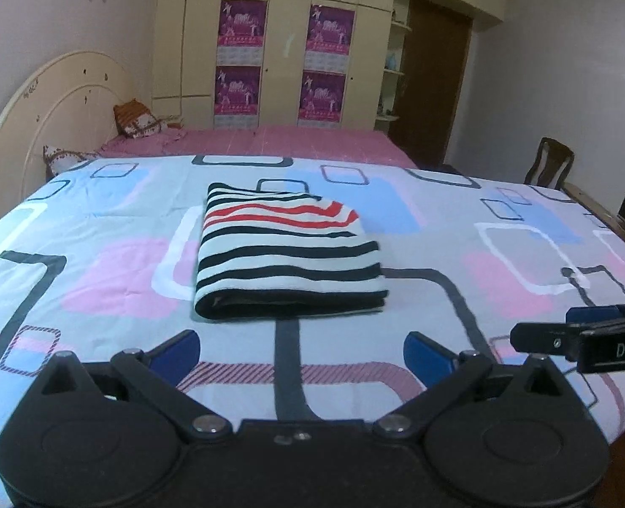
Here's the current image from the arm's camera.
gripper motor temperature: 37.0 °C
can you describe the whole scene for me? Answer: it's a bedroom seen from just behind a black gripper, with a folded garment lying on a bed covered by a patterned sheet. behind it there's another bedspread, some pillows and a wardrobe with posters on its doors. a door and a chair are over on the right.
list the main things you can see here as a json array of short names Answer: ["folded striped garment", "bed", "patterned bedsheet", "pillows", "wardrobe", "calendar posters", "door", "chair", "gripper"]
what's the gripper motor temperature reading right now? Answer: 37.0 °c
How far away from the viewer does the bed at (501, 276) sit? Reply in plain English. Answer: The camera is 0.47 m from the bed at (501, 276).
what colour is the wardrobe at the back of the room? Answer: the wardrobe is cream.
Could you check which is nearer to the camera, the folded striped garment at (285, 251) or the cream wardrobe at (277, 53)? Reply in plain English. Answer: That's the folded striped garment.
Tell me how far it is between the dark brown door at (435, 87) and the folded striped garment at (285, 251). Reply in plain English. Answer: 3.33 m or so.
